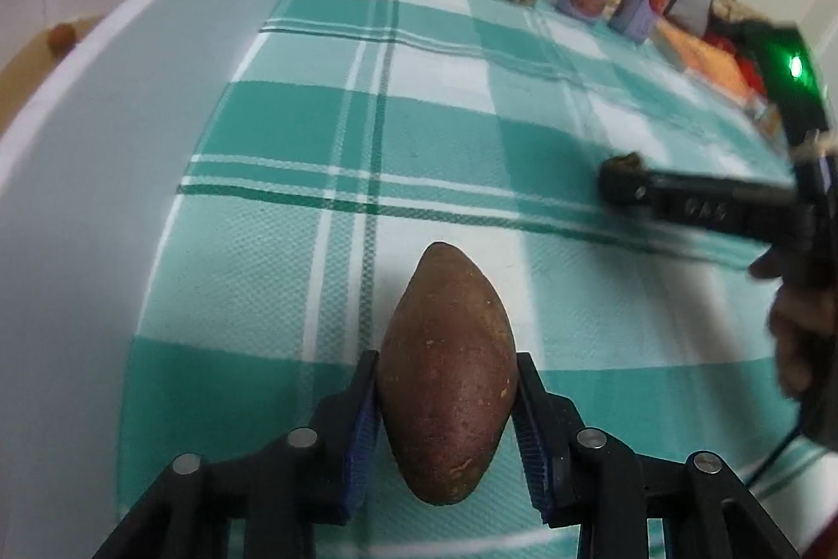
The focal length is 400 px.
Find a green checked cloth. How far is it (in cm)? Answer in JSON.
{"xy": [390, 118], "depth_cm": 23.3}
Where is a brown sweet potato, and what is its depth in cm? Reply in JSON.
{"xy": [447, 364], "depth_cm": 9.6}
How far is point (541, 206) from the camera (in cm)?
22.5
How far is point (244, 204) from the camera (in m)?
0.175
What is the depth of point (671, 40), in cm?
49.0
